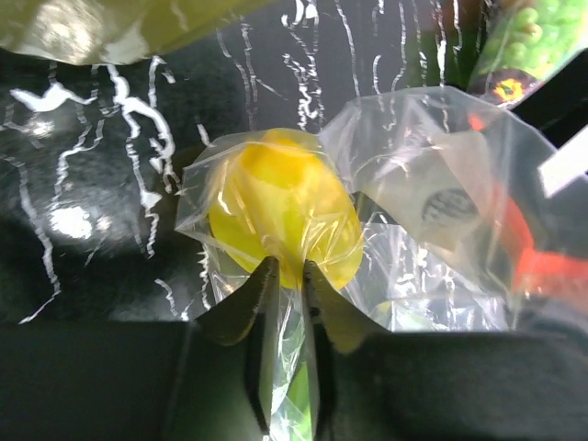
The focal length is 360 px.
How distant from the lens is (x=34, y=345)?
3.3 centimetres

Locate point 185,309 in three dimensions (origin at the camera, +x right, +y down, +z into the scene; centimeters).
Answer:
(-5.1, 4.0, 16.5)

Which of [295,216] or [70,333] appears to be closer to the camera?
[70,333]

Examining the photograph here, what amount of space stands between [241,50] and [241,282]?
0.12m

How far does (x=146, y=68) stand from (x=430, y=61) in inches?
10.18

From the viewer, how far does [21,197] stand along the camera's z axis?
121 millimetres

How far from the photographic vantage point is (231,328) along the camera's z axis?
7.9 cm

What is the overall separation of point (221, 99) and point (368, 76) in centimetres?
12.7

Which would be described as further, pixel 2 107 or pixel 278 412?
pixel 278 412

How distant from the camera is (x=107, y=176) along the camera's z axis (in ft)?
0.46

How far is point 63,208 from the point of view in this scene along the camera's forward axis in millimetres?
130

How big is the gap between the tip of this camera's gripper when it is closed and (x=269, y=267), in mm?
18

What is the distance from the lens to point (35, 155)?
0.403 feet

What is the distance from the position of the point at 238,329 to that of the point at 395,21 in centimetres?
27.8

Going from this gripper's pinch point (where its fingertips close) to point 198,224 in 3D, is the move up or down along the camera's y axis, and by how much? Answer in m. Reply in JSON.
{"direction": "up", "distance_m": 0.019}

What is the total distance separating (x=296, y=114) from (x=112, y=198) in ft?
0.37

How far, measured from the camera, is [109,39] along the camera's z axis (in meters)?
0.13

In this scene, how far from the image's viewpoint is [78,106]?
5.16 inches

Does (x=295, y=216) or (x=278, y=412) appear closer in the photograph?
(x=295, y=216)

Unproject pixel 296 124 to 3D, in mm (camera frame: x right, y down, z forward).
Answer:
(1, -57, 207)

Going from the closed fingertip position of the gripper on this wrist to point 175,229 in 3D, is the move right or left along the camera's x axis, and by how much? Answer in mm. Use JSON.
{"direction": "left", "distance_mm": 51}

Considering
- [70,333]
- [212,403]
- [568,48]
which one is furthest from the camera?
[568,48]

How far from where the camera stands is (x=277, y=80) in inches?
7.71

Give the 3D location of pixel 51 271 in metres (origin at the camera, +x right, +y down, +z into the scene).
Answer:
(-0.088, 0.017, 0.128)

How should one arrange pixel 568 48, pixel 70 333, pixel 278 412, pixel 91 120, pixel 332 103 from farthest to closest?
pixel 568 48 > pixel 332 103 > pixel 278 412 > pixel 91 120 > pixel 70 333

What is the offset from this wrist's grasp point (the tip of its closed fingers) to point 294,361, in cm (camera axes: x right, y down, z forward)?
(0.1, 6.4, 6.6)
